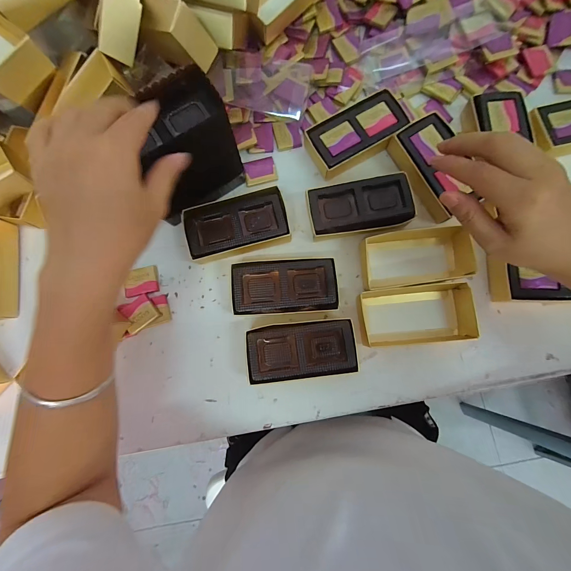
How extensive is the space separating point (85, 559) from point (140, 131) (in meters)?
0.28

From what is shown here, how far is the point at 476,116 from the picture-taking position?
32.8cm

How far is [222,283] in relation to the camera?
1.108ft

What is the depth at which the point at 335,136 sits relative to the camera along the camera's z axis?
329 mm

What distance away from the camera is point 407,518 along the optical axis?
20.3 centimetres

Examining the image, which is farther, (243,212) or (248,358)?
(243,212)

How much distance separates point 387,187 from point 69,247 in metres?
0.29

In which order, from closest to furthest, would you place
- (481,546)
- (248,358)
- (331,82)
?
(481,546) < (248,358) < (331,82)

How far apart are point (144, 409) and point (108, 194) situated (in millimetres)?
251

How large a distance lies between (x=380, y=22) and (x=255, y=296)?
1.277 ft

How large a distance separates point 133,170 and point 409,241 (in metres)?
0.30

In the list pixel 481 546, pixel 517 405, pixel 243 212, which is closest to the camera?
pixel 481 546

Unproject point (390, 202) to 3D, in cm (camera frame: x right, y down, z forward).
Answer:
(11.6, -9.2, 30.9)

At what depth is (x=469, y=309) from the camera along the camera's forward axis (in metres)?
0.30

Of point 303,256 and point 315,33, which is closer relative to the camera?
point 303,256

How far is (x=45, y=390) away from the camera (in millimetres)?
193

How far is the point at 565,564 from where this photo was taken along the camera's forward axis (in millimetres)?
164

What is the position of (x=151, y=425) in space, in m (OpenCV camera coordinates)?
(-0.150, 0.156, 0.315)

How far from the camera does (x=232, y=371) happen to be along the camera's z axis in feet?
1.06

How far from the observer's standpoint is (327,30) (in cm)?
37.0

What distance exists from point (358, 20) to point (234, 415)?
0.52m

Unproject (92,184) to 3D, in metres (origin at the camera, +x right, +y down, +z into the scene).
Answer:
(-0.116, -0.061, 0.168)

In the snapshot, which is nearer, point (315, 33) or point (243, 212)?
point (243, 212)
